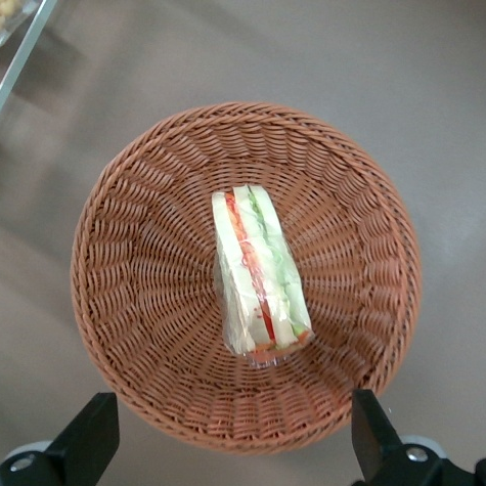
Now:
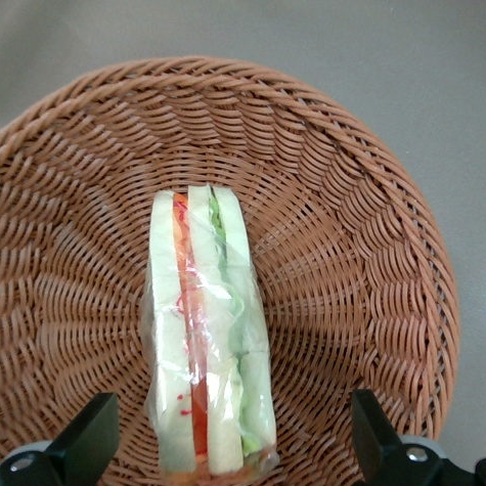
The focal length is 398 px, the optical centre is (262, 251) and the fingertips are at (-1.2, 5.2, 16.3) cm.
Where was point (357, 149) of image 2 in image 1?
[343, 153]
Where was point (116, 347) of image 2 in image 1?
[193, 302]
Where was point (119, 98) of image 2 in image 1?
[182, 135]
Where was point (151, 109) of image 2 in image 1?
[203, 139]
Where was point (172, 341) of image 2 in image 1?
[244, 281]
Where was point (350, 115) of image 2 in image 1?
[336, 130]
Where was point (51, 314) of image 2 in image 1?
[145, 285]
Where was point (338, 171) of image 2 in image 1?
[332, 166]
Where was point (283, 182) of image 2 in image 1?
[295, 177]
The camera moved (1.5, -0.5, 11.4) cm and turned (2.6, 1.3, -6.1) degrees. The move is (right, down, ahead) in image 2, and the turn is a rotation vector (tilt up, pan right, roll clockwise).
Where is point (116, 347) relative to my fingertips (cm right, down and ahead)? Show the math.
Match in image 1: (193, 302)
Lens distortion: small
Corrected for the turn = (193, 302) rotated by (-2.6, -1.3, 6.1) degrees = (177, 312)
Parallax in x = 177 - 116 = 61 px
Pixels from centre = 177 - 262 = -85 px
Depth = (focal length × move right - pixels from centre × move ahead) / parallax = (398 × 1.5 - (-85) × 11.4) / 61 = (597 - (-969)) / 61 = 1566 / 61 = 25.7 cm
Right of the camera = (x - centre x) × depth / focal length = (116 - 262) × 25.7 / 398 = -9.4 cm
Down from the camera = (y - centre y) × depth / focal length = (347 - 251) × 25.7 / 398 = 6.2 cm
From the fingertips = (right, down, depth) - fingertips = (-9.4, 6.2, 25.7) - (-1.2, 5.2, 16.3) = (-8.2, 1.0, 9.4) cm
Between the fingers? no
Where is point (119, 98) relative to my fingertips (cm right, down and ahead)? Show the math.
Match in image 1: (182, 135)
Lens distortion: small
Corrected for the turn = (182, 135) rotated by (-2.6, -1.3, 6.1) degrees = (185, 146)
Parallax in x = 185 - 119 = 66 px
Pixels from centre = 185 - 262 = -77 px
Depth = (focal length × move right - pixels from centre × move ahead) / parallax = (398 × 1.5 - (-77) × 11.4) / 66 = (597 - (-877.8)) / 66 = 1474.8 / 66 = 22.3 cm
Right of the camera = (x - centre x) × depth / focal length = (119 - 262) × 22.3 / 398 = -8.0 cm
Down from the camera = (y - centre y) × depth / focal length = (98 - 251) × 22.3 / 398 = -8.6 cm
From the fingertips = (right, down, depth) - fingertips = (-8.0, -8.6, 22.3) - (-1.2, 5.2, 16.3) = (-6.8, -13.8, 6.0) cm
Between the fingers? no
